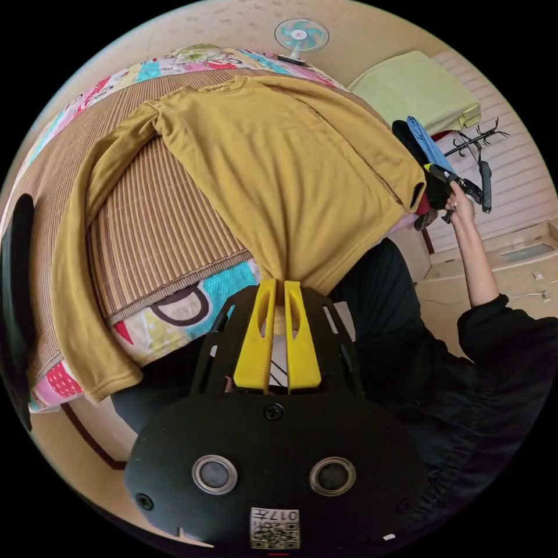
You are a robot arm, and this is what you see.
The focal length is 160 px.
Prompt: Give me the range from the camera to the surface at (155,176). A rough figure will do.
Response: 0.16 meters

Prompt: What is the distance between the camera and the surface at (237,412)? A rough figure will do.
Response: 0.04 meters

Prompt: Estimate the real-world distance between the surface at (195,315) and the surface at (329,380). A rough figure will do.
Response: 0.17 meters

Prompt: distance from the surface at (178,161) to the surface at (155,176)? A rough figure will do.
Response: 0.04 meters

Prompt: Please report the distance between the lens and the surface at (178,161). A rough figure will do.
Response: 0.17 meters

